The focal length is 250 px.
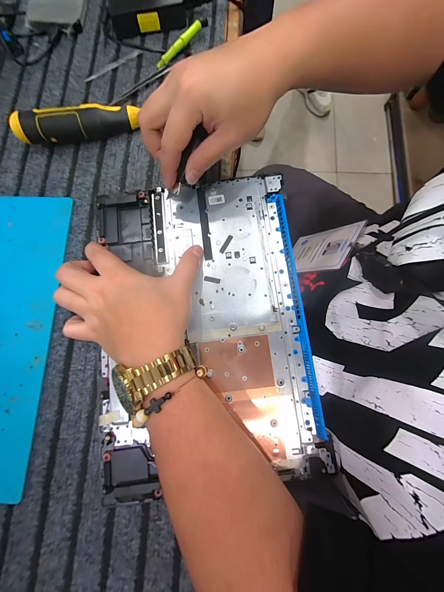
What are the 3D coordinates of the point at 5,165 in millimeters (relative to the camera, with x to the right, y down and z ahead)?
(-300, -180, 343)

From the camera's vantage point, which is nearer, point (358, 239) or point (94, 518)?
point (94, 518)

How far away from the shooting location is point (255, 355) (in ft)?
0.923

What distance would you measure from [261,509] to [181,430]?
3.32 inches

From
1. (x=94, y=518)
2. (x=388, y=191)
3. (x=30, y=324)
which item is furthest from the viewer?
(x=388, y=191)

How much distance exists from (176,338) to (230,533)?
0.479 feet

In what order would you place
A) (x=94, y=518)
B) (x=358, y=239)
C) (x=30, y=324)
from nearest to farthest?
(x=94, y=518), (x=30, y=324), (x=358, y=239)

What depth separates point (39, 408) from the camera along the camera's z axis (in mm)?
279

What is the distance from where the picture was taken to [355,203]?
1.664ft

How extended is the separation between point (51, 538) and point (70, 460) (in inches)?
2.97

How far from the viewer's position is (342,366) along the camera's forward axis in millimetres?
297

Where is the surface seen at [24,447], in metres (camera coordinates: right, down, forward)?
(-0.214, 0.165, 0.270)

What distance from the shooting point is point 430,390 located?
0.594 ft

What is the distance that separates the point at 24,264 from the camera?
1.023 feet

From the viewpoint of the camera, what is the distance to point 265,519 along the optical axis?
0.186 metres

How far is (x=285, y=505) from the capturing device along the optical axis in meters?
0.204

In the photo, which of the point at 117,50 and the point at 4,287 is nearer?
the point at 4,287

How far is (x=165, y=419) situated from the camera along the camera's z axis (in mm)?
194

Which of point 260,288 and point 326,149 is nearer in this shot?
point 260,288

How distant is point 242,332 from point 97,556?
27.1 centimetres

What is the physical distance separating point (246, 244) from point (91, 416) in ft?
0.868

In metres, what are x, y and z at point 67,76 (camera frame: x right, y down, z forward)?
(-0.233, -0.331, 0.373)

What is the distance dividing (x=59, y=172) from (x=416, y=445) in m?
0.485
